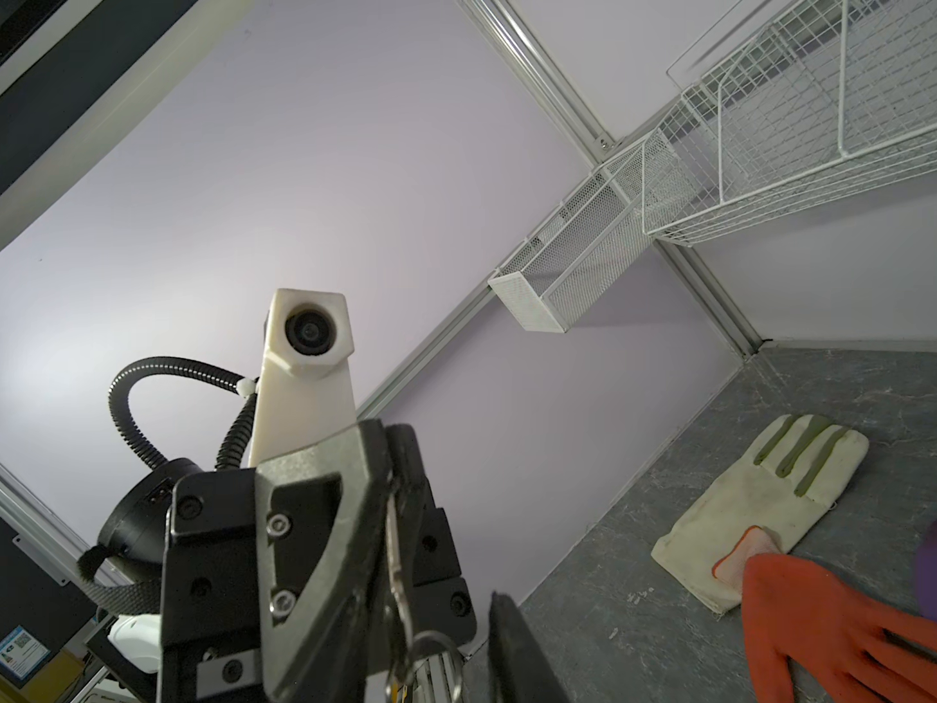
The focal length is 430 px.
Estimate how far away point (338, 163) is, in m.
0.687
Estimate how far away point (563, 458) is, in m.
0.744
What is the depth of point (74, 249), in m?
0.650
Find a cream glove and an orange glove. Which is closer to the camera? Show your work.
Cream glove: pixel (781, 486), depth ≈ 50.0 cm
Orange glove: pixel (807, 617), depth ≈ 37.8 cm
Comparison: 37.8 < 50.0
Answer: orange glove
